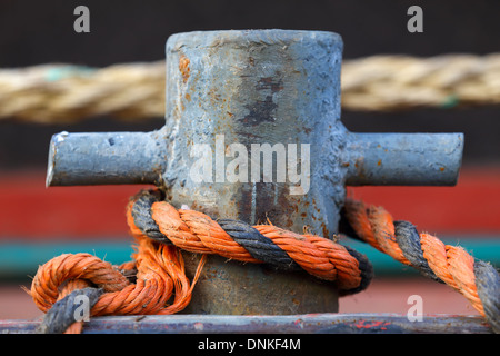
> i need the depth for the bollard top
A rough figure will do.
approx. 68 centimeters
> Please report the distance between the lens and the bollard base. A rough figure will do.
approx. 69 centimeters
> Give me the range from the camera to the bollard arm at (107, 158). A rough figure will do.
approx. 71 centimeters
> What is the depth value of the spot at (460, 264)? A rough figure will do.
approx. 66 centimeters
